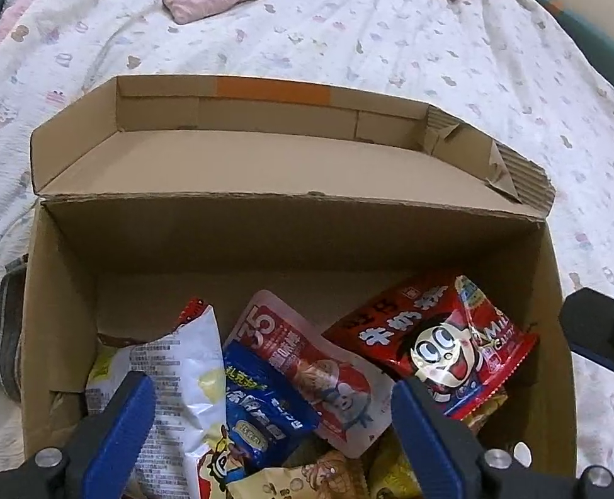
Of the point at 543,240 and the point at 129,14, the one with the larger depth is the point at 129,14.
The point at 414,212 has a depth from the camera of 0.192 m.
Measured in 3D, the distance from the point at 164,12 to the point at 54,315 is 0.606 m.
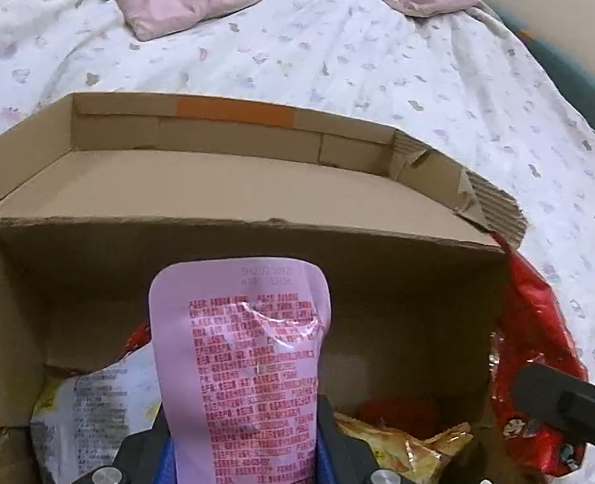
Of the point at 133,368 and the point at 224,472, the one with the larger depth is the point at 133,368.
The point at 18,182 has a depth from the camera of 0.163 m.
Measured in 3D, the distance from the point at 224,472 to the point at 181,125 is 0.276 m.
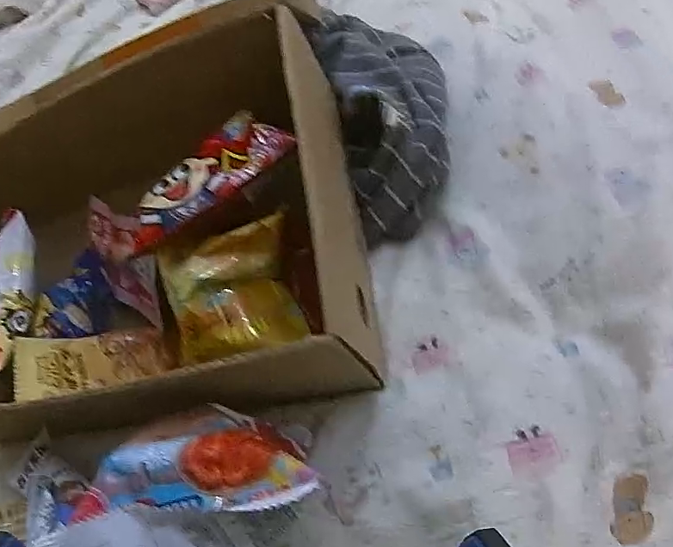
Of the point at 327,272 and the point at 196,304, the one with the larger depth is the point at 196,304.
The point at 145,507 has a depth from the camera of 0.173 m.
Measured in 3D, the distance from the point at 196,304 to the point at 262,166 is 0.072 m.
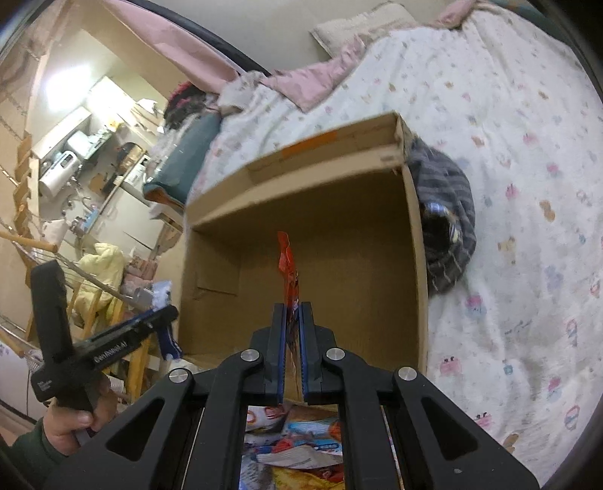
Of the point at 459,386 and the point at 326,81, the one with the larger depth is the point at 326,81.
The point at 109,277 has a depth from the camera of 1.652 m.
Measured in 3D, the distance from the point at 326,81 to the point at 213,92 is 0.498 m.
